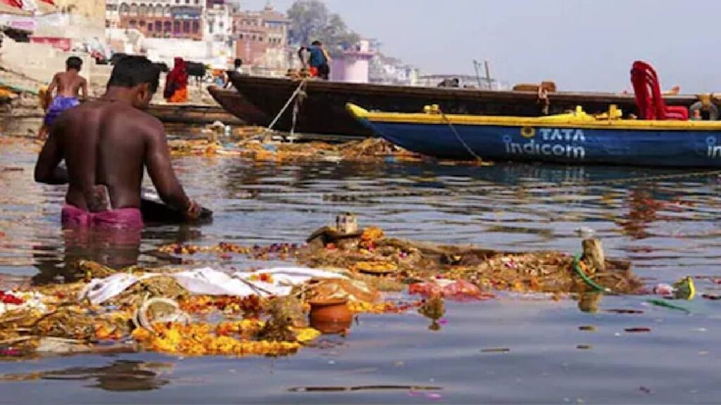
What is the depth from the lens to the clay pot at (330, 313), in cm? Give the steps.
Edge pixels: (308, 315), (353, 315)
Real span across the view ≈ 21.3 cm
Span in the image = 353 - 308 = 45 px
Focal length ≈ 1290 px
Distance from the camera = focal length * real span / span in the image = 1290 * 21.3 / 45 = 610.6 cm
